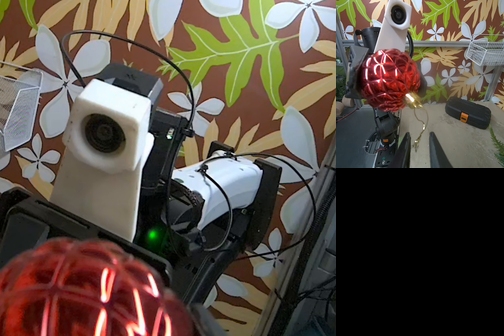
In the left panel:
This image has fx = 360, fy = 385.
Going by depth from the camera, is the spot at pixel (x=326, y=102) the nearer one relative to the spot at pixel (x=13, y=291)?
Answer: No
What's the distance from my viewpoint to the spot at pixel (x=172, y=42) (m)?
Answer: 0.714
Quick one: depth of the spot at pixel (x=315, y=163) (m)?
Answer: 0.768
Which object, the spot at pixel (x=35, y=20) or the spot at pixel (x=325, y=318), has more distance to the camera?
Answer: spot at pixel (x=325, y=318)
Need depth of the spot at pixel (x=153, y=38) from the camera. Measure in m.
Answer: 0.711
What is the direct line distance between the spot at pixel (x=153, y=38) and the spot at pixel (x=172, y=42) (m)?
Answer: 0.038
